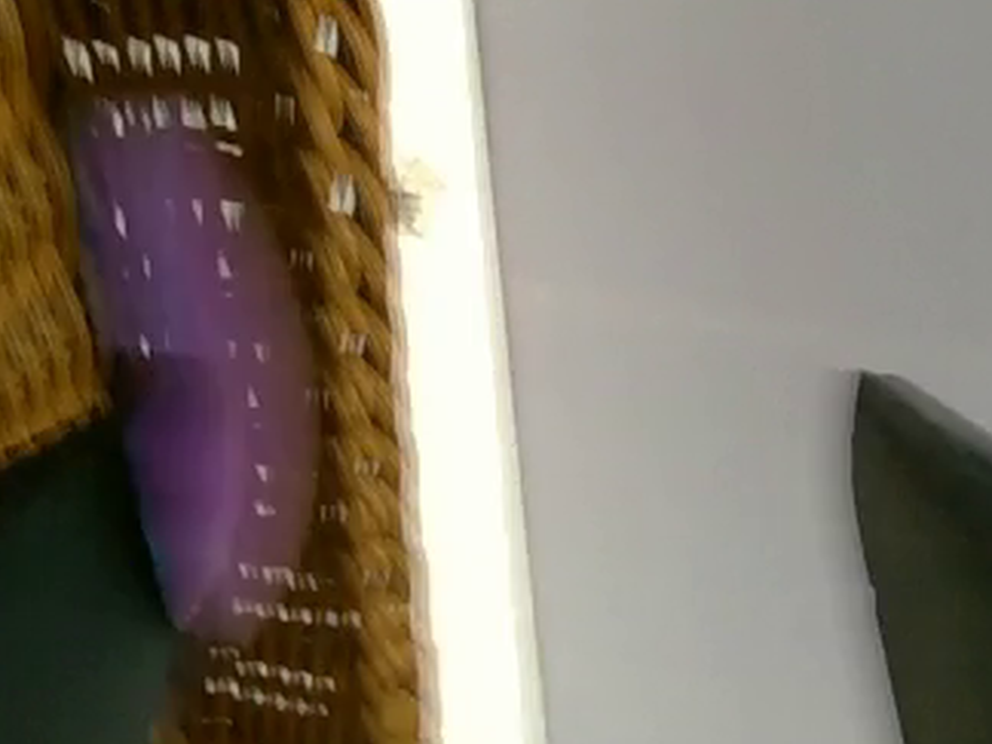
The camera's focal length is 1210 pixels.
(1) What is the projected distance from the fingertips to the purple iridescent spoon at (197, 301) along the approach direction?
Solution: Approx. 4.2 cm.
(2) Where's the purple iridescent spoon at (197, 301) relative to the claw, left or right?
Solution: Left.
